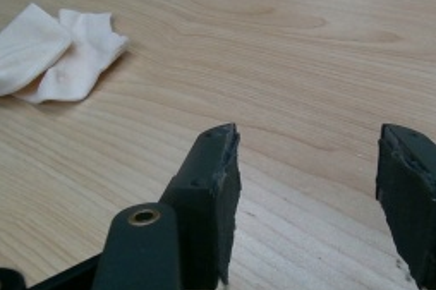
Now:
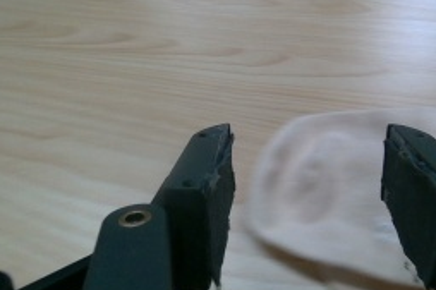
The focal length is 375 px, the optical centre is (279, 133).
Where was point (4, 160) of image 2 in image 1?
[279, 168]
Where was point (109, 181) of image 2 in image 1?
hidden
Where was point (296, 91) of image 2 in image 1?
out of view
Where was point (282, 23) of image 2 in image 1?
out of view
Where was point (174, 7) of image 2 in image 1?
out of view
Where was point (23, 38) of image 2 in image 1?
[266, 25]
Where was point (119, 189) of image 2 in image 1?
out of view
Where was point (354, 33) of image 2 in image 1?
out of view
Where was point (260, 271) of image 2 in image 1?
out of view
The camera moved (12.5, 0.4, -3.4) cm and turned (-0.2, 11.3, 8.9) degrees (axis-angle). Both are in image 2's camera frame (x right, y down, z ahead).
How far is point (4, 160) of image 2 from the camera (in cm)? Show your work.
Same point in image 1: (279, 168)
Lens distortion: small
Without the rotation = (279, 168) rotated by (0.2, -11.3, -8.9) degrees = (210, 173)
Parallax in x = 210 - 4 = 206 px
Pixels from centre = 210 - 279 = -69 px
Depth = (focal length * move right - pixels from centre * move ahead) / parallax = (375 * 12.5 - (-69) * (-3.4)) / 206 = (4687.5 - 234.6) / 206 = 4452.9 / 206 = 21.6 cm
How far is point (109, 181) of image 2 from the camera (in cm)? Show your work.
Same point in image 1: hidden, so can't triangulate
Depth by eye ≈ 19.8 cm
